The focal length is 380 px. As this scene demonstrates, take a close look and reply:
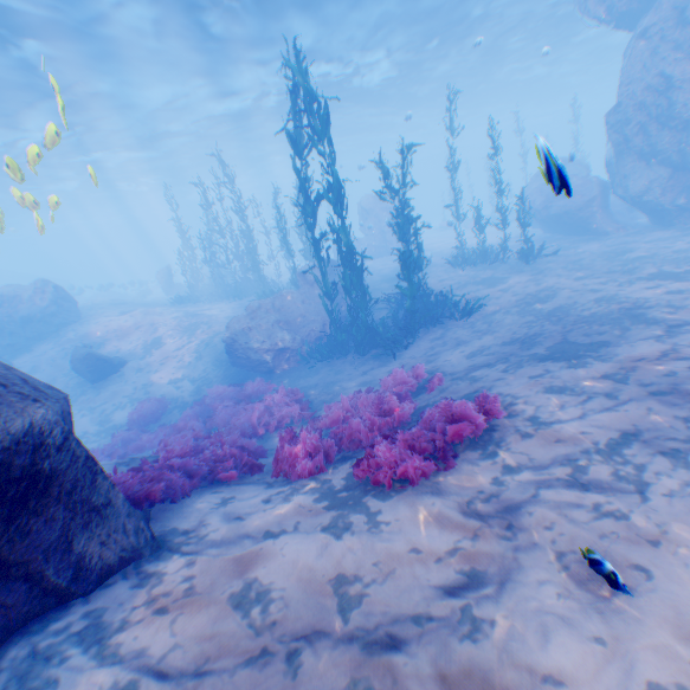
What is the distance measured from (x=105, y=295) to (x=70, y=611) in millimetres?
44642

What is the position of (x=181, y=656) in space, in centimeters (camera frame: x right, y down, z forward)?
(-128, 244, 289)

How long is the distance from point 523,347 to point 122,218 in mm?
83280

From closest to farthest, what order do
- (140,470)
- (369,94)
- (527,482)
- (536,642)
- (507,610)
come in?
(536,642), (507,610), (527,482), (140,470), (369,94)

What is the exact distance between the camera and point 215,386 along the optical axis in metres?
12.9

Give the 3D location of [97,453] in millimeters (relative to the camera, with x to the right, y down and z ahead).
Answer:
(-6902, 3045, 10335)

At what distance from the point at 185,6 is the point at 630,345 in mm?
20328

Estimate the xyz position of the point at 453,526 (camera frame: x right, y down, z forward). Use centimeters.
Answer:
(109, 182, 380)

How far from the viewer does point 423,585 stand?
3245 mm

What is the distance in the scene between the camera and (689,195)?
15602 mm

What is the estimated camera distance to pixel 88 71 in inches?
745

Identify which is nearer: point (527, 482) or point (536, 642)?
point (536, 642)

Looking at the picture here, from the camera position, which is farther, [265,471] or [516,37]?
[516,37]

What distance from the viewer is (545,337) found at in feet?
28.5

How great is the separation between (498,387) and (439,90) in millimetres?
38745

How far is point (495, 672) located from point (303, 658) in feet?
4.49

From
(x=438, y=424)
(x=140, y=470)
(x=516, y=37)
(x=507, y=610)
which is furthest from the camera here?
(x=516, y=37)

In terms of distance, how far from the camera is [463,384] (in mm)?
7825

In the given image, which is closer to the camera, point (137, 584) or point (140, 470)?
point (137, 584)

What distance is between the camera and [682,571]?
2.96 metres

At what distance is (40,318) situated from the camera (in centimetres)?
1999

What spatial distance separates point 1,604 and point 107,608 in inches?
30.5

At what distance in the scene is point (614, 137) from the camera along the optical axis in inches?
653
